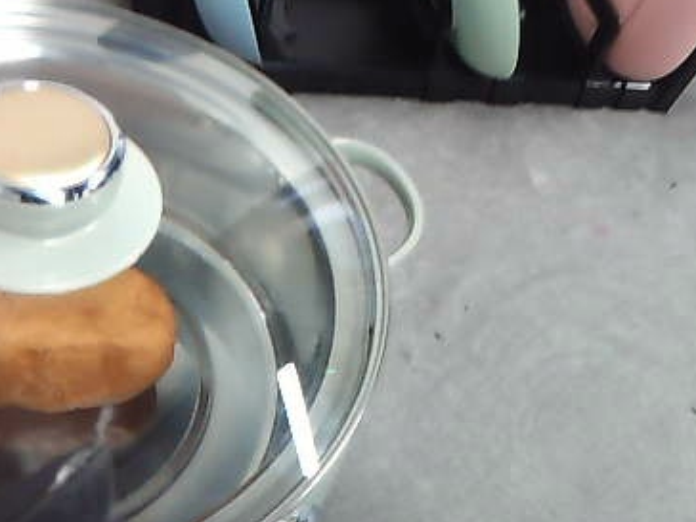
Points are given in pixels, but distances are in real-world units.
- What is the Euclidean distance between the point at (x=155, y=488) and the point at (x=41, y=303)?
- Roughly 9.3 centimeters
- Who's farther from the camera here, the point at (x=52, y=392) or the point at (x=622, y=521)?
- The point at (x=622, y=521)
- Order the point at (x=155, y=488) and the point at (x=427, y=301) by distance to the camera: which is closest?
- The point at (x=155, y=488)
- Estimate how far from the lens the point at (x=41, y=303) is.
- Roughly 33.2 centimeters
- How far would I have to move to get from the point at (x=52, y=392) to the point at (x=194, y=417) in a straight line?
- Roughly 7.0 centimeters
